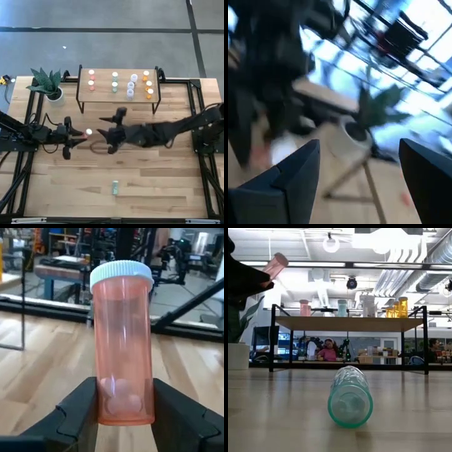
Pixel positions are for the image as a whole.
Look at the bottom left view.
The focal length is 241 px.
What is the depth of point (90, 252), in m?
1.72
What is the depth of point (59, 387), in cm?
38.5
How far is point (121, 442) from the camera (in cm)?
29.5
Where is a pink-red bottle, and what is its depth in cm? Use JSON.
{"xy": [122, 339], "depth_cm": 9.5}
